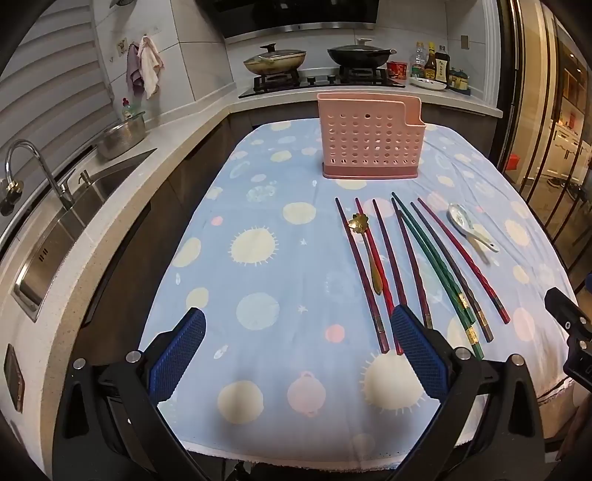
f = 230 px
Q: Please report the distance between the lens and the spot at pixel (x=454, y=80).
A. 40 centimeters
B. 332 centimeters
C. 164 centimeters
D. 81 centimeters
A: D.
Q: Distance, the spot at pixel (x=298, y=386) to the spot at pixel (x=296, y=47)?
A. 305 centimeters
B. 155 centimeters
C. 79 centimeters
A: B.
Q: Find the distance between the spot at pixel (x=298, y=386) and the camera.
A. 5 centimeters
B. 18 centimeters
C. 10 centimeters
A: B.
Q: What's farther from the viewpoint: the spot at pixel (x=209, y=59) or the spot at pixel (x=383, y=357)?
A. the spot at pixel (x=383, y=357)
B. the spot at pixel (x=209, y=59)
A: B.
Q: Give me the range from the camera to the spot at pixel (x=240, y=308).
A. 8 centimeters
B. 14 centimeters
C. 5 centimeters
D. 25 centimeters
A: D.
